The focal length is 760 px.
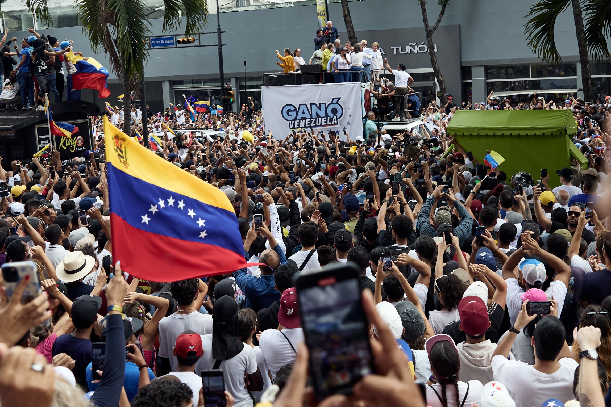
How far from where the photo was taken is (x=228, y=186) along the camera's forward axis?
44.4ft

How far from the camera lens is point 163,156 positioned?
17633 mm

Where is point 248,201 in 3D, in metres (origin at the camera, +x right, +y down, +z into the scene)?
(-0.79, -0.03, 10.62)

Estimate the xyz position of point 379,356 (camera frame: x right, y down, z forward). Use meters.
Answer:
(0.17, 0.34, 1.70)

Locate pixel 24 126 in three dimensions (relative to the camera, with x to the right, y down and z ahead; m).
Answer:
(-6.92, -1.92, 19.24)

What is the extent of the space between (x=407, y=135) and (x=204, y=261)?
12965 mm

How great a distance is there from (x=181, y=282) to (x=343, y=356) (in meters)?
4.80

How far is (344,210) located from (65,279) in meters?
5.41

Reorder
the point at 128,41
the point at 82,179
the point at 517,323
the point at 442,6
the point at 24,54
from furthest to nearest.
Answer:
the point at 442,6 → the point at 24,54 → the point at 128,41 → the point at 82,179 → the point at 517,323

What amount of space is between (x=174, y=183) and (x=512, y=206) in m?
5.17

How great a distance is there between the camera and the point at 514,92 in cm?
3912

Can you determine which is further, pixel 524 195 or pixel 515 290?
pixel 524 195

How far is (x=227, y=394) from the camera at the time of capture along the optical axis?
14.0 ft

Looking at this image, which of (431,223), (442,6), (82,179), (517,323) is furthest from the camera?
(442,6)

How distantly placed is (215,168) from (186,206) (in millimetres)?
8467

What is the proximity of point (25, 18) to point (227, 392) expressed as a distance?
59.1 meters

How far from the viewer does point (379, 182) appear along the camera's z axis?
43.8 ft

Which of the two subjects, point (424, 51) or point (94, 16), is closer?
point (94, 16)

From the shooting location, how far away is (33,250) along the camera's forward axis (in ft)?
22.5

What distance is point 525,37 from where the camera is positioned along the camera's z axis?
37.0 m

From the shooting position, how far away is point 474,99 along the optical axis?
40.4 meters

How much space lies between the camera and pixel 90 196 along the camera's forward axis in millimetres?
12017

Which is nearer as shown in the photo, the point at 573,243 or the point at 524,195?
the point at 573,243
